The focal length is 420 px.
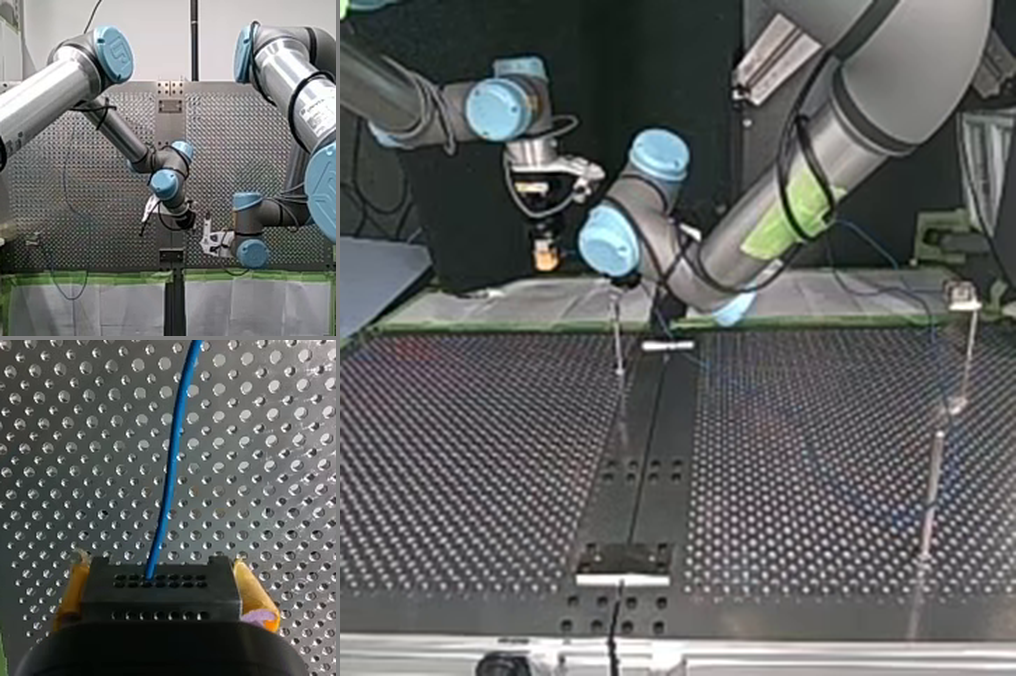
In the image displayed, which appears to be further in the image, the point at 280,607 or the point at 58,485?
the point at 280,607

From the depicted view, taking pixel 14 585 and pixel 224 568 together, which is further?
pixel 14 585

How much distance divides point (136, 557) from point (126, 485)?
0.070 metres

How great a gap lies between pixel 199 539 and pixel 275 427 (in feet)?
0.367

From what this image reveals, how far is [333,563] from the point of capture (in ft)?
1.201

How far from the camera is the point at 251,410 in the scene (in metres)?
0.324

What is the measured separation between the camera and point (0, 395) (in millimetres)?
335

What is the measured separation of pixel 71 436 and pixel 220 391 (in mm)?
123

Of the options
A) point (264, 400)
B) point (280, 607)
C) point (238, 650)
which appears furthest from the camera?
point (280, 607)

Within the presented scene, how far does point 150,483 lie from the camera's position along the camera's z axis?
0.352 metres

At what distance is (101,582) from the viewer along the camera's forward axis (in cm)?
11.4

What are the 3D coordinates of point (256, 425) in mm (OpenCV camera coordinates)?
(69, -63, 331)

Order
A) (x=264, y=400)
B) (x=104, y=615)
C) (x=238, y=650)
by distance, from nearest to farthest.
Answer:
1. (x=238, y=650)
2. (x=104, y=615)
3. (x=264, y=400)

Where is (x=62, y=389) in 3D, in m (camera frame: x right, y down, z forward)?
(-0.082, -0.092, 0.329)

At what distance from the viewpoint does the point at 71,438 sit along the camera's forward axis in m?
0.343

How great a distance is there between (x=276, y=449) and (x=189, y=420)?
0.071m

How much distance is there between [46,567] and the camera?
1.285 ft

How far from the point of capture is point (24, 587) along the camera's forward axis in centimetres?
40.3

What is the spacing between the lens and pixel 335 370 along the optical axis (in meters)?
0.309

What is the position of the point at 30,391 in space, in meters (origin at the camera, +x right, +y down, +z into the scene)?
(-0.109, -0.092, 0.332)

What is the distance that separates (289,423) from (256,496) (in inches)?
2.44

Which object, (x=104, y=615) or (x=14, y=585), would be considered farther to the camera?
(x=14, y=585)

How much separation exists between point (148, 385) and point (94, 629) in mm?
266
